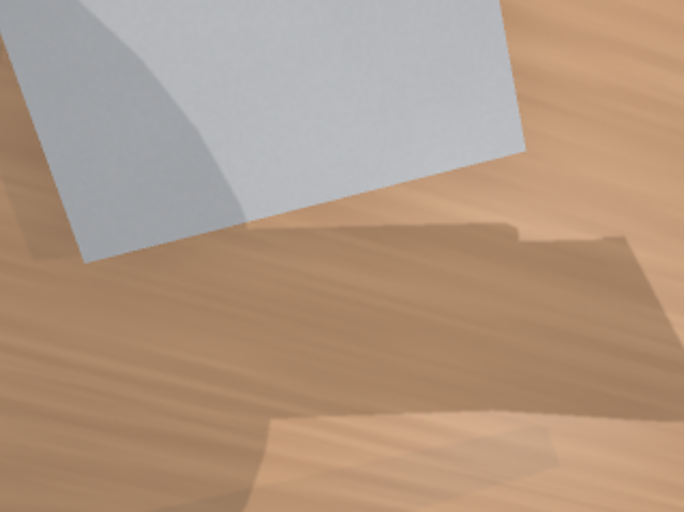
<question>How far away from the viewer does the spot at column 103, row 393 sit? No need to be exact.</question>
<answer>Approximately 10 centimeters.</answer>
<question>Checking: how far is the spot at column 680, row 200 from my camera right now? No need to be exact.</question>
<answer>Approximately 10 centimeters.</answer>
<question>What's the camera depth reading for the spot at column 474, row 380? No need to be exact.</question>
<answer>Approximately 11 centimeters.</answer>
